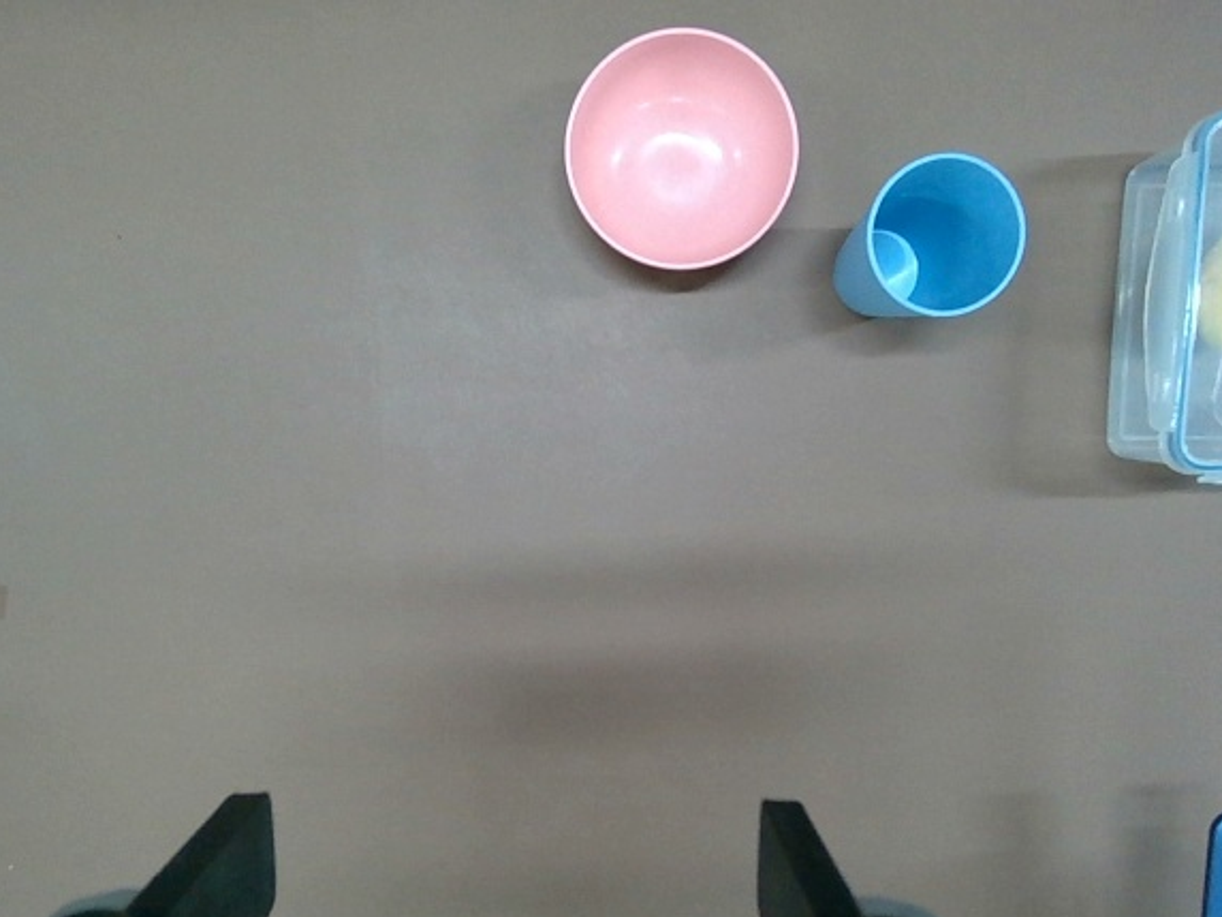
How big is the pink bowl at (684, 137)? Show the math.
Physical size ≈ 13.2 cm
Edge pixels: (597, 232), (765, 64)
Apparent size = sqrt((765 - 597)^2 + (232 - 64)^2) = 238 px
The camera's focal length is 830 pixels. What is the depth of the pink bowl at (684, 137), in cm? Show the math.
Depth = focal length * physical size / apparent size = 830 * 13.2 / 238 = 46.0 cm
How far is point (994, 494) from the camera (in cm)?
54.5
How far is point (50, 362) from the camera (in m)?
0.541
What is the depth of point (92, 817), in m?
0.573
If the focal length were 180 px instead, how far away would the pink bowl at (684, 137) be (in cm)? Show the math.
Depth = focal length * physical size / apparent size = 180 * 13.2 / 238 = 10.0 cm
